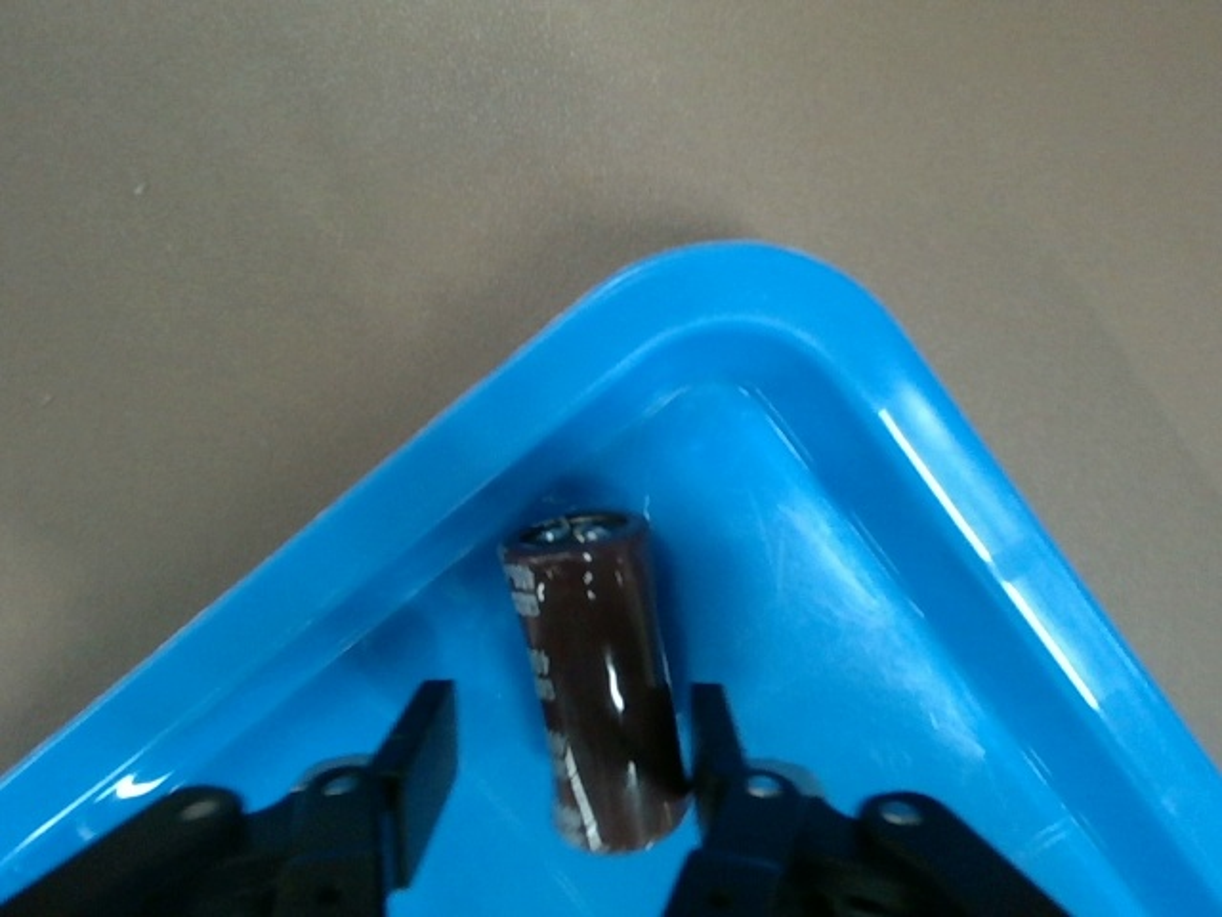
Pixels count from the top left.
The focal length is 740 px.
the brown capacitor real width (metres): 0.023
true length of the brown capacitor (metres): 0.064
